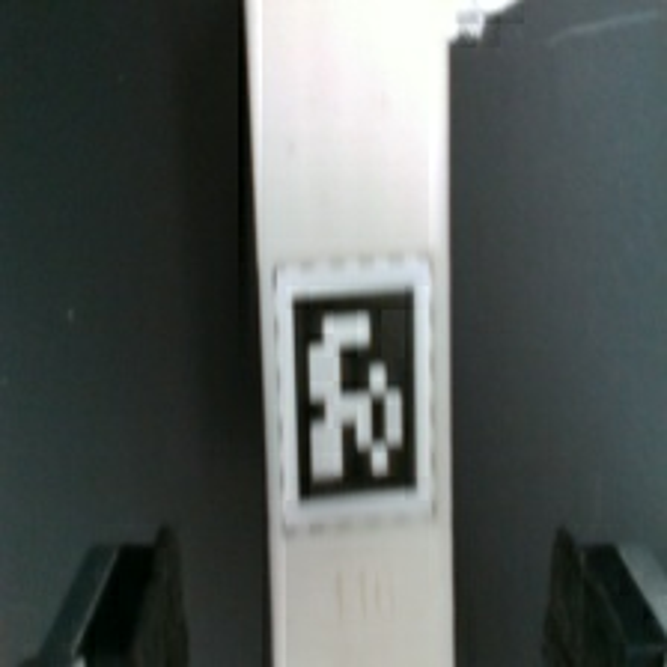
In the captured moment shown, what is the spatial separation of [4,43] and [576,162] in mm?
123

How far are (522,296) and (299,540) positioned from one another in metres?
0.060

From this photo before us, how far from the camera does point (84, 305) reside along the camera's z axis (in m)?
0.103

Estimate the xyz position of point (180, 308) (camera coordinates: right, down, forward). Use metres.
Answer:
(-0.035, -0.002, 0.103)

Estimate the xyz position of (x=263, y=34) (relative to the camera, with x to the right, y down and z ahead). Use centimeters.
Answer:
(-1.2, -2.6, 7.3)

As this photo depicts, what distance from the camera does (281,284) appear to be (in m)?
0.076

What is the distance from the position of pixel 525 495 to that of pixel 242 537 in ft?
0.213

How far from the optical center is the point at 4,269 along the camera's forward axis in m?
0.102

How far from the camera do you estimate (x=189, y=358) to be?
0.104 metres

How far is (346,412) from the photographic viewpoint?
0.078 m

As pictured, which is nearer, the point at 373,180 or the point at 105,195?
the point at 373,180

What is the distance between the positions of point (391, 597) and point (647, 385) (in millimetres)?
70

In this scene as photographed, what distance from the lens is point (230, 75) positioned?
0.328 ft

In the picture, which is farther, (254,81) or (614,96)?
(614,96)

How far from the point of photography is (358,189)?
0.075 m

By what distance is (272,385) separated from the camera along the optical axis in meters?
0.078

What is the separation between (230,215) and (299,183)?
3.2 centimetres

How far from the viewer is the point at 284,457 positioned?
7.8 centimetres

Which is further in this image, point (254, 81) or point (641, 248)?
point (641, 248)

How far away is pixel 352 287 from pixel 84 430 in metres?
0.067

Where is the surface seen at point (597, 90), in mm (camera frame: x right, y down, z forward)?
(56, -29, 102)
